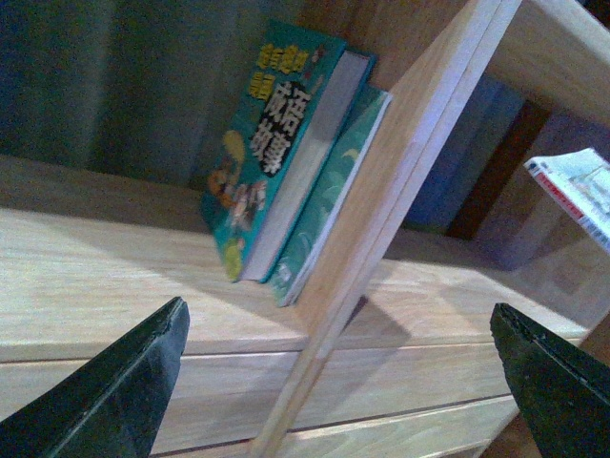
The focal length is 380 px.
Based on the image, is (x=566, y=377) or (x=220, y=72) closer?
(x=566, y=377)

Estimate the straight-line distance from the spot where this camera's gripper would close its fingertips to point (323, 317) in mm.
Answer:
258

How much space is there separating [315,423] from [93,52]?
1.750 feet

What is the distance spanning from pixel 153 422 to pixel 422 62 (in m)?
0.288

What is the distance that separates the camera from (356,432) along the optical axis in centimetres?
51.8

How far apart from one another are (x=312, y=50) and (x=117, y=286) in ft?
0.883

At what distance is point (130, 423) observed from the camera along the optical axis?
0.074 meters

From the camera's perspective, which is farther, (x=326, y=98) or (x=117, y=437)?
(x=326, y=98)

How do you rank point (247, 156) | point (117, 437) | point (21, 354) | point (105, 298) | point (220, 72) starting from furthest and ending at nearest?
point (220, 72) > point (247, 156) > point (105, 298) > point (21, 354) > point (117, 437)

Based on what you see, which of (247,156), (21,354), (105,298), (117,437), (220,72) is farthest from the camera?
(220,72)

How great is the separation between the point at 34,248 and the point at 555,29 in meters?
0.476

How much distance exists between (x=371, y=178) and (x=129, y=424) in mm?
271

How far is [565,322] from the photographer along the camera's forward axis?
0.673 meters

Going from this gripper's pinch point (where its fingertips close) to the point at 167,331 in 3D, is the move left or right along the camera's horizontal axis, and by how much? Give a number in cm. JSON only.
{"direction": "left", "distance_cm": 4.0}

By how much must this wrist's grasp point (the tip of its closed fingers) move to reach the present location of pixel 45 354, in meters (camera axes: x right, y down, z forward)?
(-0.184, 0.060, 0.152)

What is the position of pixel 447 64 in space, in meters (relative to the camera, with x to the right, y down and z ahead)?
(0.099, -0.117, 0.262)

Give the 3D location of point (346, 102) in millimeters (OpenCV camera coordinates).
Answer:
(37, -116, 334)

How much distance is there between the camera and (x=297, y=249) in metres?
0.381

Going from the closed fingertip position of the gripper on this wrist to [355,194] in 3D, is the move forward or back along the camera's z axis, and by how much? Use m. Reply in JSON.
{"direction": "forward", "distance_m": 0.228}

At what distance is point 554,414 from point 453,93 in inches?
9.64

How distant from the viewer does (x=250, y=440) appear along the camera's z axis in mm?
425

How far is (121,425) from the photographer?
0.071m

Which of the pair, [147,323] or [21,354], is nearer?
[147,323]

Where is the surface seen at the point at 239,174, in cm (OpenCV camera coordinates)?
(-7.2, -6.7, 42.3)

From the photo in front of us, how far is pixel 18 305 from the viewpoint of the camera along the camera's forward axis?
0.882 feet

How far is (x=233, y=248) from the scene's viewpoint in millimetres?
403

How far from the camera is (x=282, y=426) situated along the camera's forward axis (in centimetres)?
42.6
